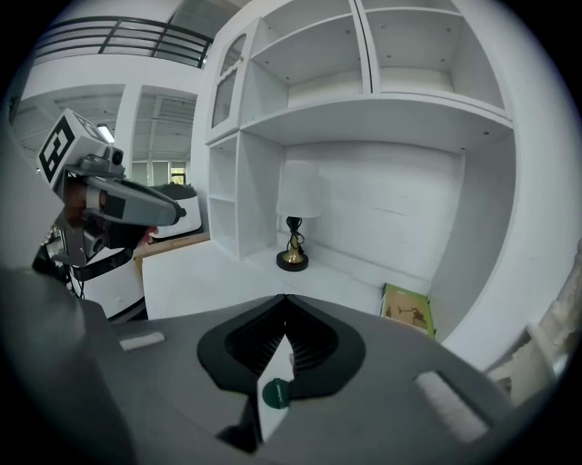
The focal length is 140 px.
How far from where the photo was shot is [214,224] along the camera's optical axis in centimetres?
68.1

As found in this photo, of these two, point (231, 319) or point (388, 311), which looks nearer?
point (231, 319)

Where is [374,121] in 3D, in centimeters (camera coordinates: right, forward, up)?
(20.5, 24.8, 25.9)

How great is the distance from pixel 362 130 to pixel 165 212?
0.469 m

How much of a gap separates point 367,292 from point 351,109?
528 mm

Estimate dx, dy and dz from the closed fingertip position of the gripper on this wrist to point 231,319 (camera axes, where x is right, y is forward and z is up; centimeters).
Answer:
(-2.3, -4.6, 0.6)

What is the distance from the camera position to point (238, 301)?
1.156 feet

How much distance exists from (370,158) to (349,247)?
33.2cm

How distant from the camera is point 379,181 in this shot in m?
0.396

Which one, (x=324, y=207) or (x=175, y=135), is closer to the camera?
(x=324, y=207)

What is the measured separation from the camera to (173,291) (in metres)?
0.329

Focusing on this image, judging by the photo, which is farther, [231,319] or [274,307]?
[274,307]

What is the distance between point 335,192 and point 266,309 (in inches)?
19.71

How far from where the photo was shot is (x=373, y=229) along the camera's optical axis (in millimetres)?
440

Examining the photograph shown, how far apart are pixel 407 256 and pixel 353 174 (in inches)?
13.51

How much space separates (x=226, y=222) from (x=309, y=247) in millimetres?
480

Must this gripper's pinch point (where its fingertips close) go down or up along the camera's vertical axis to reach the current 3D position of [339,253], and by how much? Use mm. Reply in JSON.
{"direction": "down", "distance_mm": 46}

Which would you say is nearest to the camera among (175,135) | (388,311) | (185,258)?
(388,311)

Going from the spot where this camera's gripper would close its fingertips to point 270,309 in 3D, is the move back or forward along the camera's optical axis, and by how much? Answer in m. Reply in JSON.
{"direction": "back", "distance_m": 0.025}

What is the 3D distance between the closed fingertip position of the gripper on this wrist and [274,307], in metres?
0.021

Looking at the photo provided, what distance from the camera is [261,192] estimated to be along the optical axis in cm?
54.9

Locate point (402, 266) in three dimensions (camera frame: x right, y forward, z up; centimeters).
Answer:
(39.6, 39.1, -13.2)

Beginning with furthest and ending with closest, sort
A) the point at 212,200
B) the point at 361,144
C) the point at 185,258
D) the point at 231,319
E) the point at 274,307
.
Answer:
1. the point at 212,200
2. the point at 185,258
3. the point at 361,144
4. the point at 274,307
5. the point at 231,319

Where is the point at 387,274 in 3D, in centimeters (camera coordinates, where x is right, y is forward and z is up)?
(35.0, 41.2, -16.3)

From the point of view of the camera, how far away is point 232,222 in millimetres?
771

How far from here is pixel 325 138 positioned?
43.4 centimetres

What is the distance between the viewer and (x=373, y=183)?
411 mm
